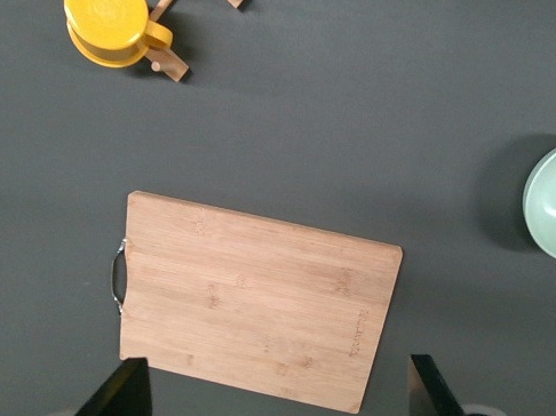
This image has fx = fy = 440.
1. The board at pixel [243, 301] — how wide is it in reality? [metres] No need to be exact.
0.32 m
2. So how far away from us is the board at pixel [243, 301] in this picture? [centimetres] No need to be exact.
55 cm
